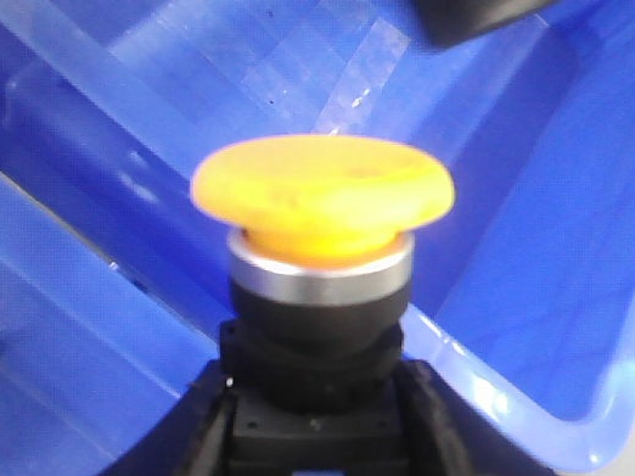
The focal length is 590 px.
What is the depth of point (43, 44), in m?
0.16
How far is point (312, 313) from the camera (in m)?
0.09
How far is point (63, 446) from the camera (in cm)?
26.4
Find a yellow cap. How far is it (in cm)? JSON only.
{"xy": [316, 201], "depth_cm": 8.5}
